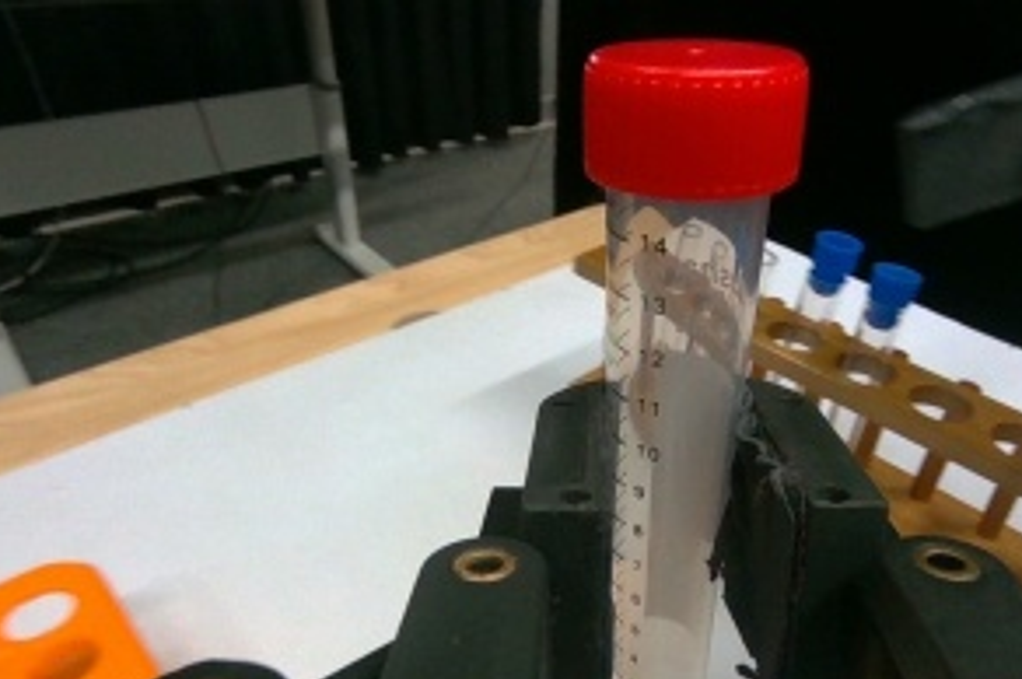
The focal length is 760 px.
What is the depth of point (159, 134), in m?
1.463
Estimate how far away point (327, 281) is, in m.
1.750
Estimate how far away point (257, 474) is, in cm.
34.1
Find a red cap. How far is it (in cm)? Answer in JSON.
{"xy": [694, 103], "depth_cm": 6.0}
